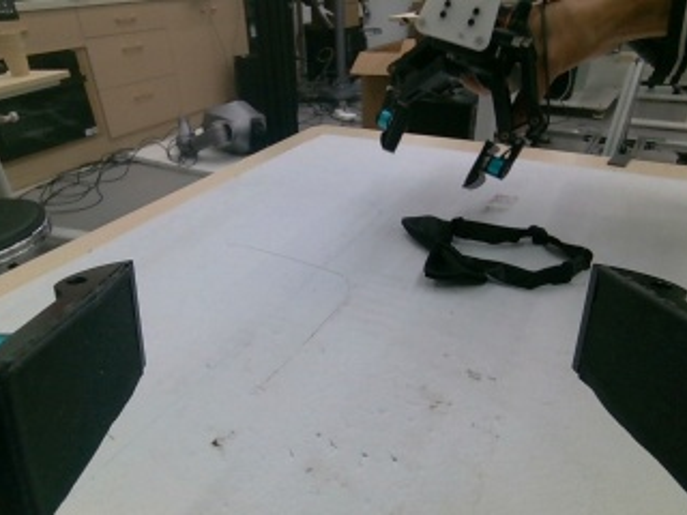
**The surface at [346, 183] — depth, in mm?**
Looks like 524 mm.

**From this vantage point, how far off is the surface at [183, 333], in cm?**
The depth is 30.2 cm.

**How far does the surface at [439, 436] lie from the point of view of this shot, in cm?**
Roughly 23.3 cm.

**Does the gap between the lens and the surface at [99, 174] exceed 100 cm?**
Yep.

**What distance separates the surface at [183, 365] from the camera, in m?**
That's 0.277 m.

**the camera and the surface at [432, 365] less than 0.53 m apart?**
Yep.

